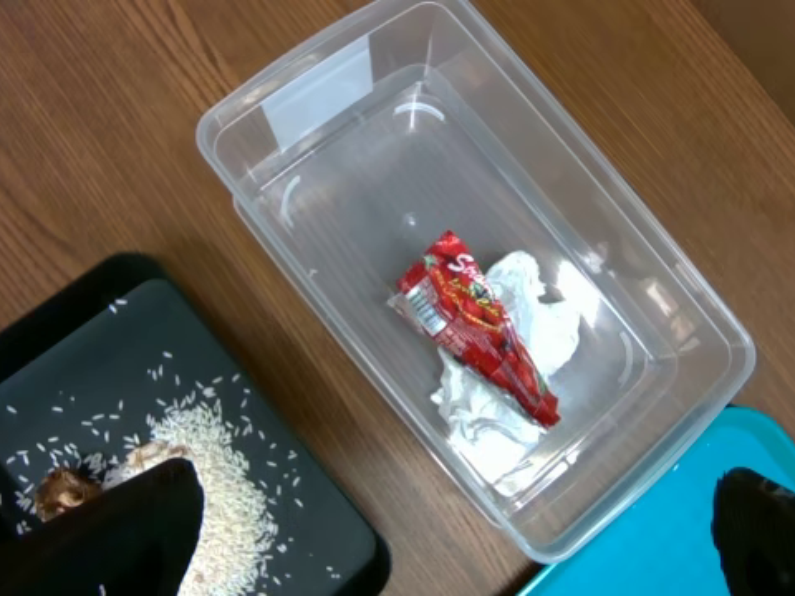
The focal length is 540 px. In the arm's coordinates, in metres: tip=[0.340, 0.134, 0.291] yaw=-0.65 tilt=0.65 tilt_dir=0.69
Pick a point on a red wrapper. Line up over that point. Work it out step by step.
Red wrapper: pixel (449, 303)
Where the gripper would land: (386, 418)
Gap right in the image ~ 0.034 m
Gap up in the image ~ 0.073 m
Image right, in the arm's axes = (cos(yaw), sin(yaw)) = (cos(-0.65), sin(-0.65)) = (0.796, -0.605)
Image up, in the arm's axes = (-sin(yaw), cos(yaw)) = (0.605, 0.796)
Move = gap right * image right + gap up * image up = 0.034 * (0.796, -0.605) + 0.073 * (0.605, 0.796) = (0.071, 0.038) m
Goal = tip + move = (0.340, 0.134) + (0.071, 0.038) = (0.411, 0.172) m
Length of the move = sqrt(0.071**2 + 0.038**2) = 0.081 m
Already lined up (within 0.02 m)? 0.081 >= 0.02, so no
